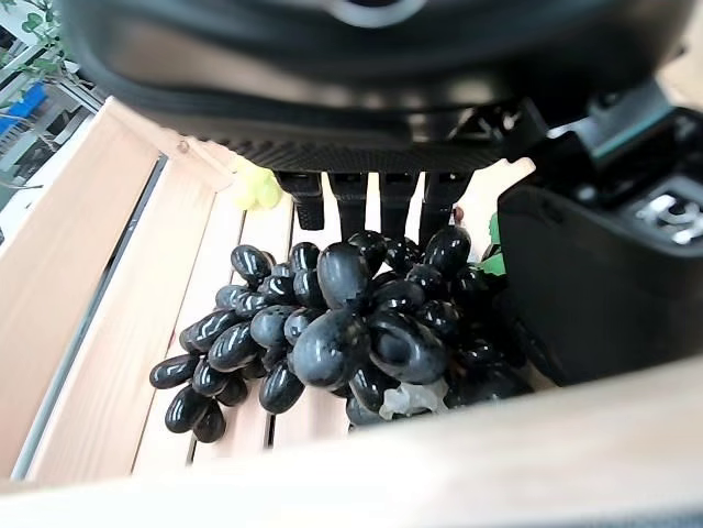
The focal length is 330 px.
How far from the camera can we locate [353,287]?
112 mm

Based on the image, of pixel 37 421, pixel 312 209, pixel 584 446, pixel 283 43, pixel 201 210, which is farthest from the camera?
pixel 201 210

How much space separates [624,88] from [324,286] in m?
0.092

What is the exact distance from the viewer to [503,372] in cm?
10.8

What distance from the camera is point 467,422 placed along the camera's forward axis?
82mm

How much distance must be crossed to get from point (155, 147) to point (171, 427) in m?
0.291

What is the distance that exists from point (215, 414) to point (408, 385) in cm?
13.5

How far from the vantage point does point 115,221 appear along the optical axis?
0.285 meters

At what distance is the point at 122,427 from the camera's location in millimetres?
223

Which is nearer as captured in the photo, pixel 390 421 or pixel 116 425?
pixel 390 421

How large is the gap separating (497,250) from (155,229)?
0.287m

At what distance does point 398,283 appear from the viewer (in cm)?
11.8

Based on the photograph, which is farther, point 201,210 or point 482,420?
point 201,210

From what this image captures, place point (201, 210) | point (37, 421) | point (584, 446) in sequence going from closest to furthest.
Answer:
point (584, 446)
point (37, 421)
point (201, 210)

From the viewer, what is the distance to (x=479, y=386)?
10.8 cm

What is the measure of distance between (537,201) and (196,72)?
0.206 ft

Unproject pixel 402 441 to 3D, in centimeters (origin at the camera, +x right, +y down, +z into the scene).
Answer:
(0.8, 4.0, 8.1)

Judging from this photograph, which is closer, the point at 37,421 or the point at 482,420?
the point at 482,420

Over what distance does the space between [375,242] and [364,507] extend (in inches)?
3.59

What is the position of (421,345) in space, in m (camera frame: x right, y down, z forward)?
(0.015, 0.020, 0.096)

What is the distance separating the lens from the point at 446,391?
10.8 cm

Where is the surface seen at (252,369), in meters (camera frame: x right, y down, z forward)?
(-0.063, 0.051, 0.182)

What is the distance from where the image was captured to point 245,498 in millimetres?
80
